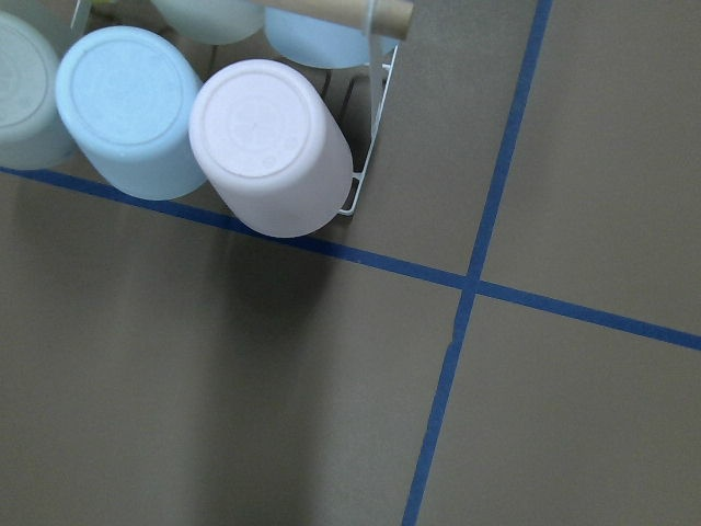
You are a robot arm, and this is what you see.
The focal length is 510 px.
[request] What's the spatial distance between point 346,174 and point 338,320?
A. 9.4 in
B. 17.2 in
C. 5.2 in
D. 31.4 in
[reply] C. 5.2 in
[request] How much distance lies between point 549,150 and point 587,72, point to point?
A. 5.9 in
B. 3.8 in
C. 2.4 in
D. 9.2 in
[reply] C. 2.4 in
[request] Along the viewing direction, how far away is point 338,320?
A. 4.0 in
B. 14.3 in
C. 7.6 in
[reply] B. 14.3 in
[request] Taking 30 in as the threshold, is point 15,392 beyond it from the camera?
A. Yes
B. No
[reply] B. No
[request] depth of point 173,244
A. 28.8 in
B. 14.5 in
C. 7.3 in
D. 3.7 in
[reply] B. 14.5 in
